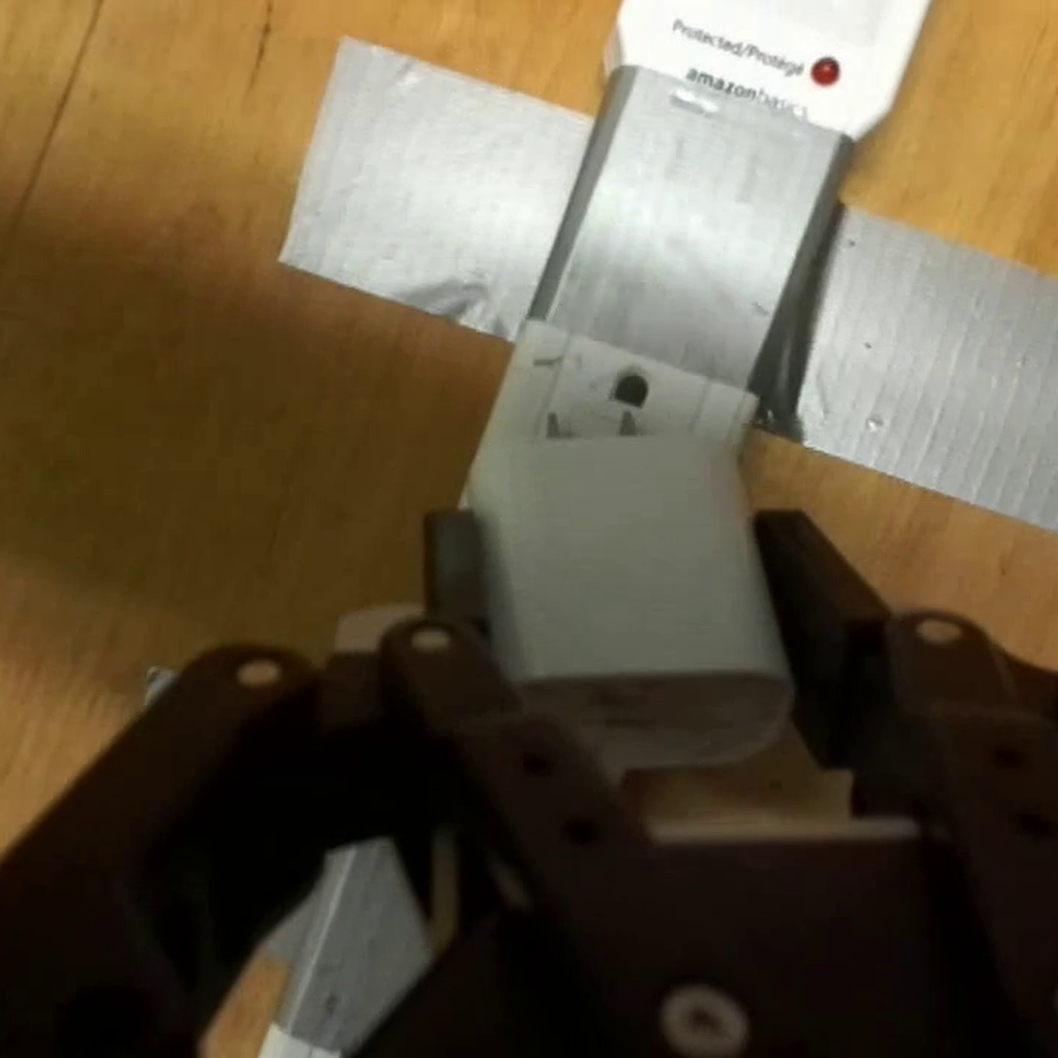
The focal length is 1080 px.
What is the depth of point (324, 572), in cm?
21.8
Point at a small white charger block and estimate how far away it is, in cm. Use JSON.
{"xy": [629, 560], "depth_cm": 15.6}
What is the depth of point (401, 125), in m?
0.218
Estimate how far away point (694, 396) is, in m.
0.188
